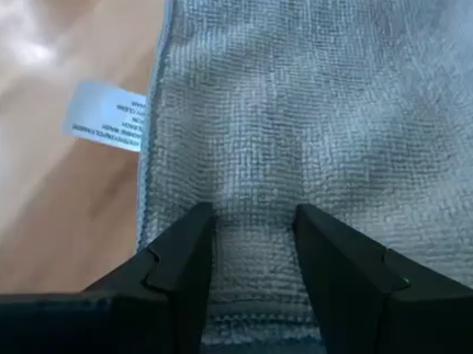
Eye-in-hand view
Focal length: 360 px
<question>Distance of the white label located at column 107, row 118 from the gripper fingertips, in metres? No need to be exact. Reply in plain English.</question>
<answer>Measured from the fingertips, the white label located at column 107, row 118 is 0.06 m away.</answer>
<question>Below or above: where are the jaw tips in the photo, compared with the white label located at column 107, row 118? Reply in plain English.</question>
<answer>The jaw tips appear below the white label located at column 107, row 118 in the photo.</answer>
